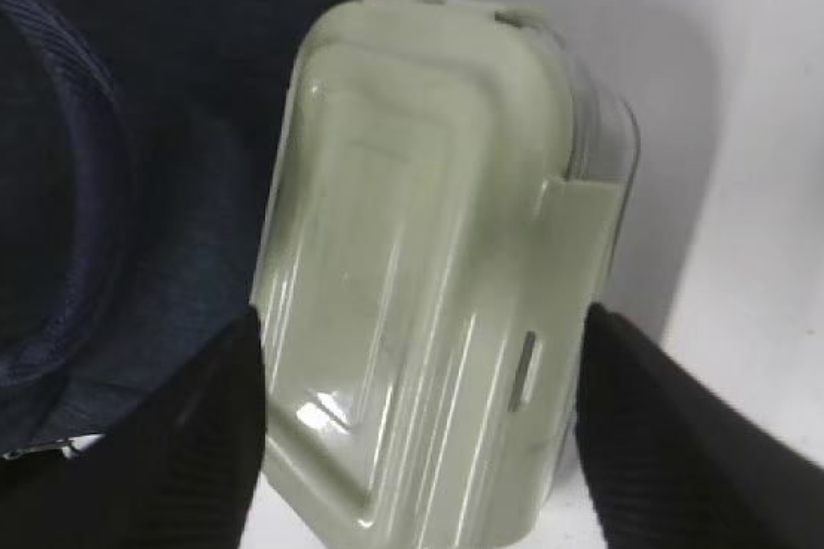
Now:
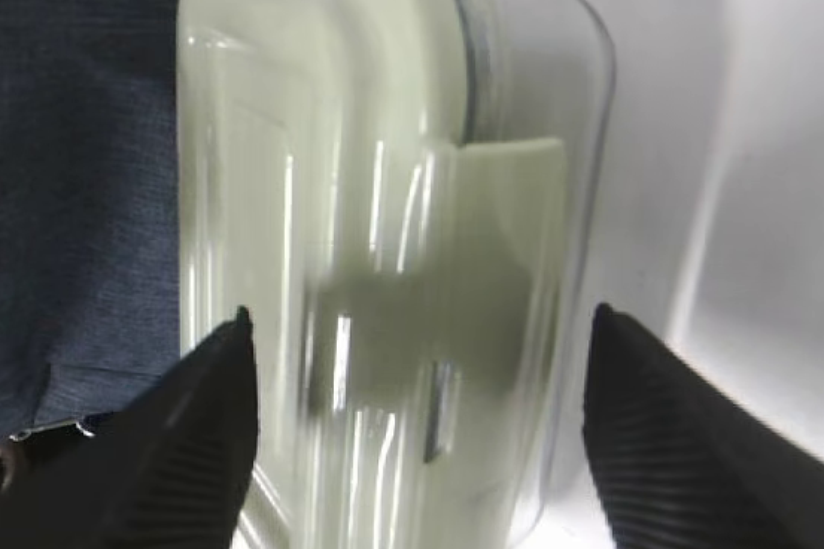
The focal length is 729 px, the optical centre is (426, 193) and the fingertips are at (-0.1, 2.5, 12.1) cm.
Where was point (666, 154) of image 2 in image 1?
[667, 207]
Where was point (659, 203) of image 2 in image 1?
[658, 241]
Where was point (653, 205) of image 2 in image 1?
[653, 242]
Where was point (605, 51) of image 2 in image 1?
[634, 134]
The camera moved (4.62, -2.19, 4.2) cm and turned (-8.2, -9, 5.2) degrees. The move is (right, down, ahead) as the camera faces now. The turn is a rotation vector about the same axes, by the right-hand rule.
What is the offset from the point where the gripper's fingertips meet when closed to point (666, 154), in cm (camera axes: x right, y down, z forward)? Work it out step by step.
Same point in image 1: (667, 207)
Lens distortion: small
Corrected for the turn = (667, 207) rotated by (8.2, 9, -5.2) degrees = (801, 70)
Parallax in x = 801 − 666 = 135 px
Pixels from centre = 801 − 426 = 375 px
Depth = (focal length × move right − pixels from centre × move ahead) ÷ parallax = (729 × 4.62 − 375 × 4.2) ÷ 135 = (3367.98 − 1575) ÷ 135 = 1792.98 ÷ 135 = 13.3 cm
Right of the camera = (x − centre x) × depth ÷ focal length = (666 − 426) × 13.3 ÷ 729 = 4.4 cm
Down from the camera = (y − centre y) × depth ÷ focal length = (154 − 193) × 13.3 ÷ 729 = -0.7 cm
From the fingertips = (right, down, depth) − fingertips = (4.4, -0.7, 13.3) − (-0.1, 2.5, 12.1) = (4.5, -3.2, 1.2) cm
Between the fingers? no
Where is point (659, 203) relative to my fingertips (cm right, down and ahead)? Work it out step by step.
Same point in image 1: (658, 241)
Lens distortion: small
Corrected for the turn = (658, 241) rotated by (8.2, 9, -5.2) degrees = (792, 108)
Parallax in x = 792 − 659 = 133 px
Pixels from centre = 792 − 426 = 366 px
Depth = (focal length × move right − pixels from centre × move ahead) ÷ parallax = (729 × 4.62 − 366 × 4.2) ÷ 133 = (3367.98 − 1537.2) ÷ 133 = 1830.78 ÷ 133 = 13.8 cm
Right of the camera = (x − centre x) × depth ÷ focal length = (659 − 426) × 13.8 ÷ 729 = 4.4 cm
Down from the camera = (y − centre y) × depth ÷ focal length = (203 − 193) × 13.8 ÷ 729 = 0.2 cm
From the fingertips = (right, down, depth) − fingertips = (4.4, 0.2, 13.8) − (-0.1, 2.5, 12.1) = (4.5, -2.3, 1.7) cm
Between the fingers? no
